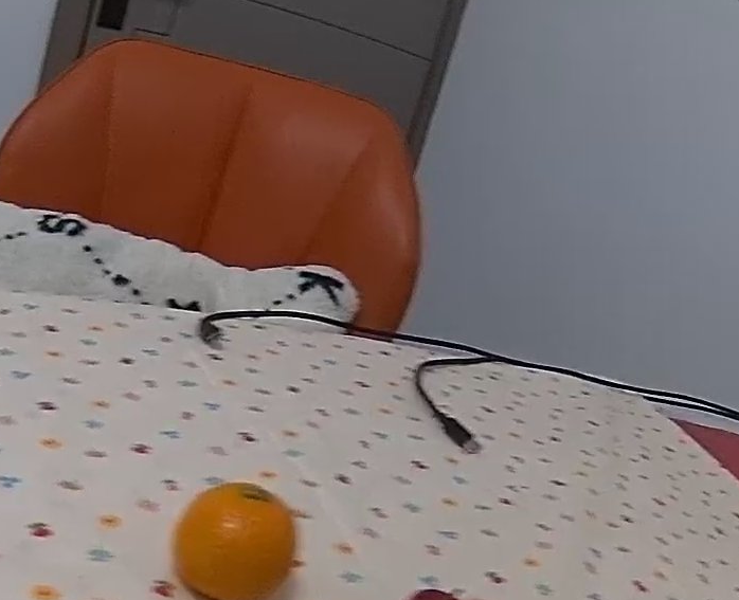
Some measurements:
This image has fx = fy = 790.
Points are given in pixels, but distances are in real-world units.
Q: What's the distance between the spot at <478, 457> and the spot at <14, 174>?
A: ~608 millimeters
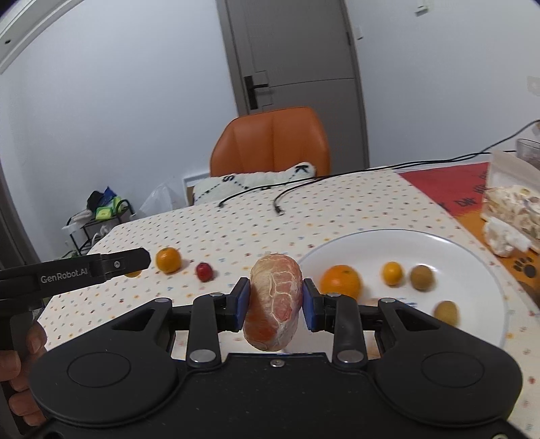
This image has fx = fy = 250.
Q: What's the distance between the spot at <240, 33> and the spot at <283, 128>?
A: ~1029 millimeters
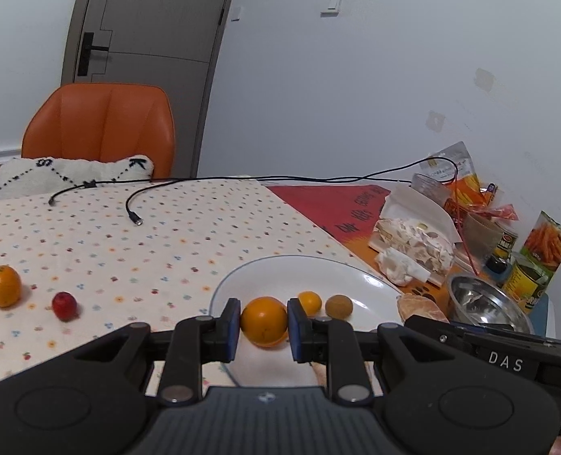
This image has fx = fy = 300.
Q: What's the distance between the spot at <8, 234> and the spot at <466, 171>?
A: ~922 millimeters
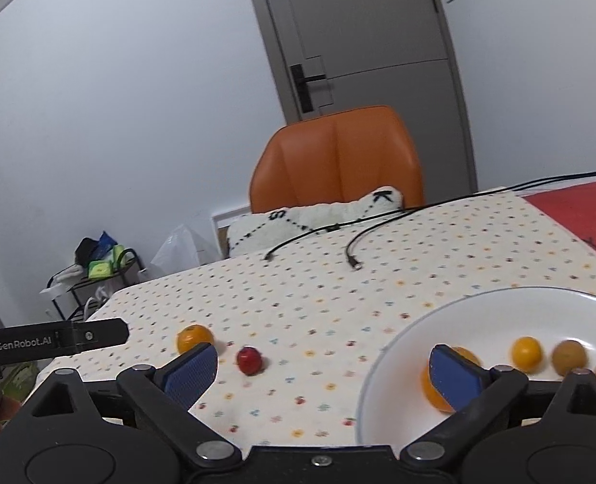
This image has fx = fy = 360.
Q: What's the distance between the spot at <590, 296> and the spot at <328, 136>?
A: ~838 millimeters
